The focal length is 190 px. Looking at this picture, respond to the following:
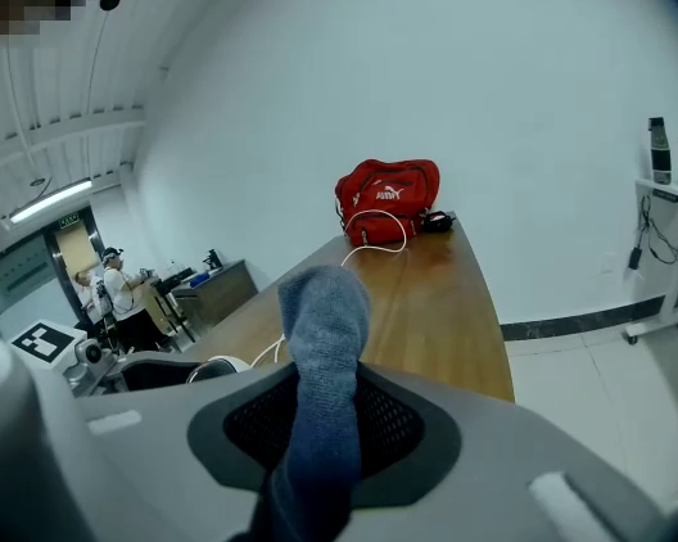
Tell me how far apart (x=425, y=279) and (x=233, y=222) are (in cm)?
156.2

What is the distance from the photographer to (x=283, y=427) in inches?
3.12

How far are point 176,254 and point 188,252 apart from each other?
1.466ft

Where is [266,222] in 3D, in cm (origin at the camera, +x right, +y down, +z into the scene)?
(-50.8, -34.0, 129.4)

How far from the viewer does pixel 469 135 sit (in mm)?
617

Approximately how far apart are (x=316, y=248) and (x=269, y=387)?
116.0cm

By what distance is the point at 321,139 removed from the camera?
883 mm

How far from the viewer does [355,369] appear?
0.090 meters

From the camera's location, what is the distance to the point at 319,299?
9.9 cm

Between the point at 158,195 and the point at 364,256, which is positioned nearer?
the point at 364,256

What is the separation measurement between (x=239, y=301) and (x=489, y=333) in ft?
5.579

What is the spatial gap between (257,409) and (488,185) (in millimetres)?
986

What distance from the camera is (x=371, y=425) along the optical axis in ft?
0.258

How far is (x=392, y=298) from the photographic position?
1.118 ft

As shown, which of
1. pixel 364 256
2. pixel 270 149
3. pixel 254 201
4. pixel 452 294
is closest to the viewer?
pixel 452 294

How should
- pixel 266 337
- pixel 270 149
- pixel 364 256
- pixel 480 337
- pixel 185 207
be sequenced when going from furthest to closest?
pixel 185 207 → pixel 270 149 → pixel 364 256 → pixel 266 337 → pixel 480 337

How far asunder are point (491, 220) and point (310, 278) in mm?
948

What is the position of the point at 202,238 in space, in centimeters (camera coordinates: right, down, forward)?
(-142.6, -34.4, 175.6)

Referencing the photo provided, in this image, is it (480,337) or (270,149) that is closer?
(480,337)

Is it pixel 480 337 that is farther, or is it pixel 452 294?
pixel 452 294

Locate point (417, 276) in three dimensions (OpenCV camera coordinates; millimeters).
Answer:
(159, 12, 379)

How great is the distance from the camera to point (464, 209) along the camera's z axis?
2.492 ft

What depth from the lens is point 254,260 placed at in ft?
5.018
